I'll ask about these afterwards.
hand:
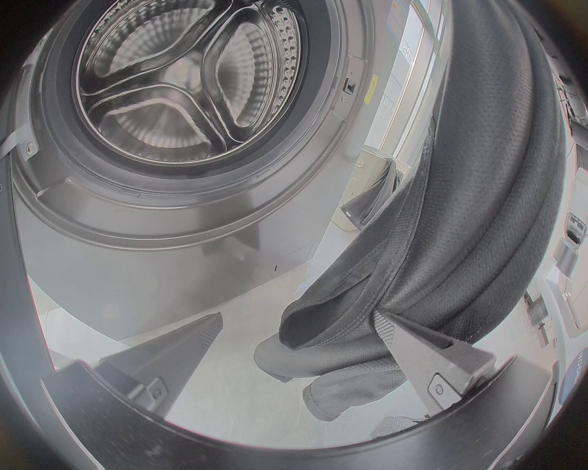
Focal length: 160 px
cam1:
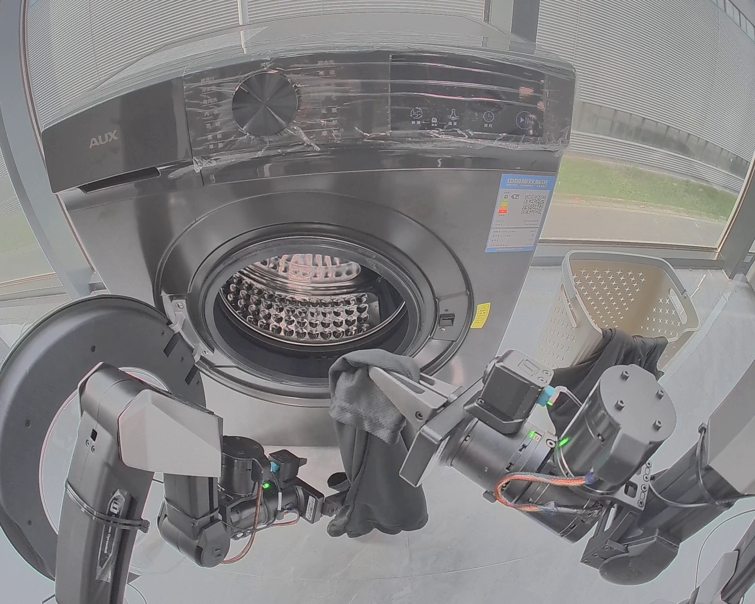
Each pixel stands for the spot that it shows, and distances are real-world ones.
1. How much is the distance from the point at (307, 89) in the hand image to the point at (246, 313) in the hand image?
~18.3 inches
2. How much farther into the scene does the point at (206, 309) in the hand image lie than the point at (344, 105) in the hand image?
~5.3 inches
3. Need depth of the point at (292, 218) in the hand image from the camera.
~12.0 inches
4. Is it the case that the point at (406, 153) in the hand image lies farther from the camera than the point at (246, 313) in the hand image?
yes
